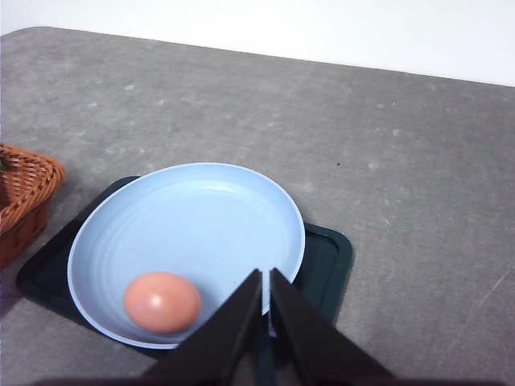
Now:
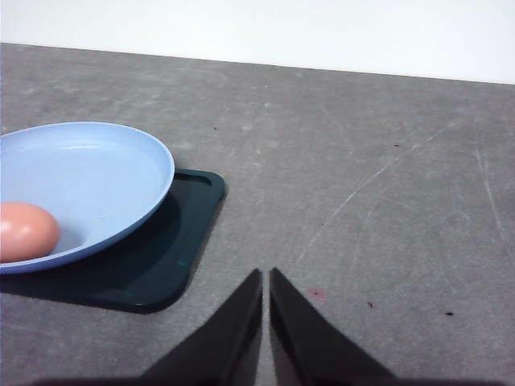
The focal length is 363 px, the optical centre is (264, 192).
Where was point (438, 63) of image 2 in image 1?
out of view
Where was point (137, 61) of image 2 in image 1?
[257, 65]
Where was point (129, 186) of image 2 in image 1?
[257, 243]
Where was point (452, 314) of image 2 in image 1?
out of view
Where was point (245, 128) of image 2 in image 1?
[371, 165]
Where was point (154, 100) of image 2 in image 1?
[276, 120]
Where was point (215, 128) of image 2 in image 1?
[338, 163]
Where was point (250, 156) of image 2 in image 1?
[378, 208]
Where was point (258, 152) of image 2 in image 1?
[387, 203]
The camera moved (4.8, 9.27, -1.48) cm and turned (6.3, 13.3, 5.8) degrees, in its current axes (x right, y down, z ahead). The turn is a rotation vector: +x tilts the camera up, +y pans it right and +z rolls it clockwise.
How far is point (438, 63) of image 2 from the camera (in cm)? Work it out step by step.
Match in image 1: out of view, so can't triangulate
Estimated depth ~ 64.2 cm
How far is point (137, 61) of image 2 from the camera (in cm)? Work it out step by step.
Match in image 1: (257, 65)
Lens distortion: small
Corrected for the turn = (257, 65) rotated by (-6.3, -13.3, -5.8) degrees = (161, 110)
Shift in y = 110 - 61 = 49 px
Pixels from centre = 110 - 192 = -82 px
Depth = (focal length * move down - pixels from centre * move ahead) / shift = (363 * 9.27 - (-82) * (-1.48)) / 49 = (3365.01 - 121.36) / 49 = 3243.65 / 49 = 66.2 cm
